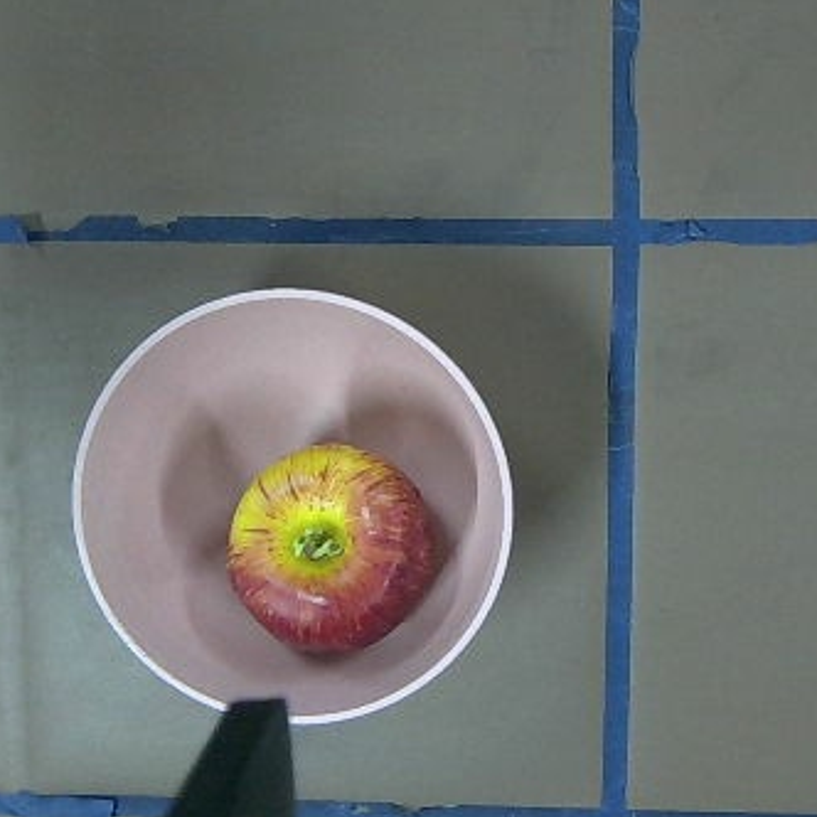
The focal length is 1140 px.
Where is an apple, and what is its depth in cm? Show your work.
Pixel: (330, 530)
Edges: (258, 474), (402, 619)
Size in pixels = √((402 - 258)² + (619 - 474)²) = 204 px
True size ≈ 7.1 cm
Distance = focal length × true size / size in pixels = 1140 × 7.1 / 204 = 39.7 cm
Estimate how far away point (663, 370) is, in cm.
44.4
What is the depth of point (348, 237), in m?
0.443
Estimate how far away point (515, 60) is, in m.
0.433
